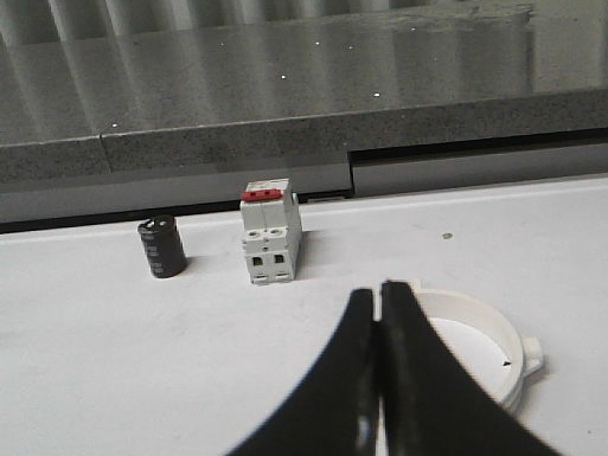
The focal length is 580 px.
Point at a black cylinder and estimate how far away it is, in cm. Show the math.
Position in the image: (161, 243)
Edges: (153, 217), (172, 275)
Size in pixels = sqrt((172 - 153)^2 + (275 - 217)^2) = 61 px
Physical size ≈ 5.2 cm
Depth = focal length * physical size / size in pixels = 580 * 5.2 / 61 = 49.4 cm
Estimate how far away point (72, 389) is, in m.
0.39
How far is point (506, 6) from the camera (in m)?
0.98
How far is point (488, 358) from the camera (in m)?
0.38
